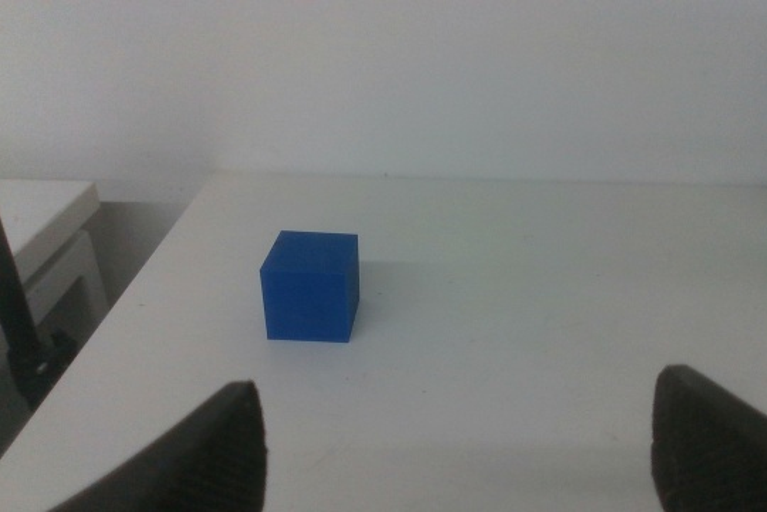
**Question:** Looking at this frame, how far are the fingertips from the blue cube?
[1] 6.9 centimetres
[2] 13.8 centimetres
[3] 27.8 centimetres
**Answer:** [3]

